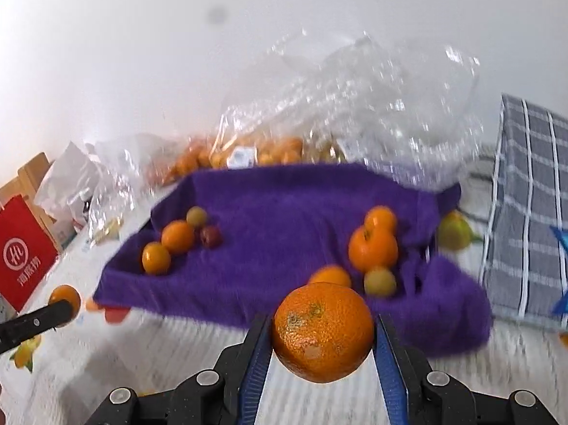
Rotate this picture by 180°. Which side is the small dark red fruit @ (210, 236) on relative to the round orange @ (372, 246), left or right? right
Packing a shelf left to right in the order shown in the photo, does the large orange @ (323, 323) go in after or before the small dark red fruit @ (210, 236)? after
Sweeping your gaze up the frame from its lower edge, which would you notice first, the small dark red fruit @ (210, 236) or the large orange @ (323, 323)? the large orange
Suppose both were swapped for identical balls at the same spots. Which ball would appear tinier, the large orange @ (323, 323) or the small dark red fruit @ (210, 236)? the small dark red fruit
